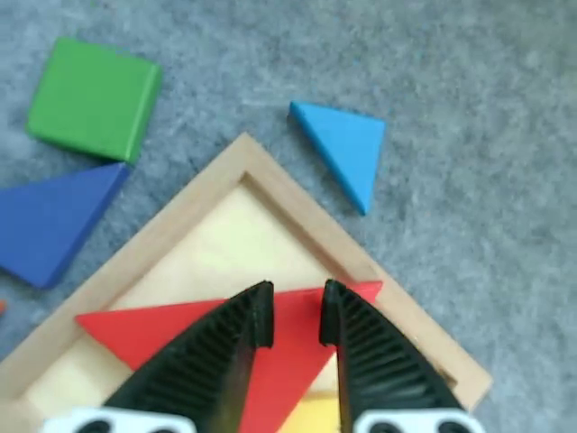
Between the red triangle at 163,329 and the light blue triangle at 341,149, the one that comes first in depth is the red triangle.
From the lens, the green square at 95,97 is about 136 millimeters away.
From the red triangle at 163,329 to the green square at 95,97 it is 79 millimeters.
